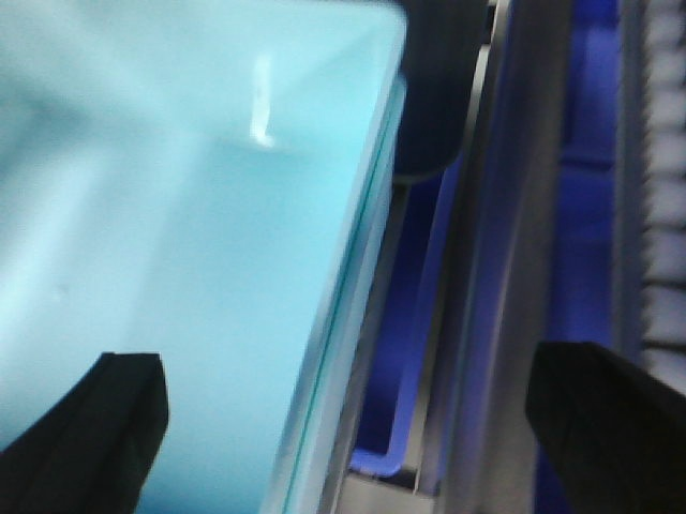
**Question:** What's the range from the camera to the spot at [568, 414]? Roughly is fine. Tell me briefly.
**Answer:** 99 mm, roughly.

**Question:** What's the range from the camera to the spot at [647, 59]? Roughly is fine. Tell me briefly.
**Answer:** 334 mm, roughly.

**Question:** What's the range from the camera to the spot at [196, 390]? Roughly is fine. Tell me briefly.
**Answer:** 256 mm, roughly.

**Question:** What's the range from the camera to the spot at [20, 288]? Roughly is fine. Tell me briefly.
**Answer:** 289 mm, roughly.

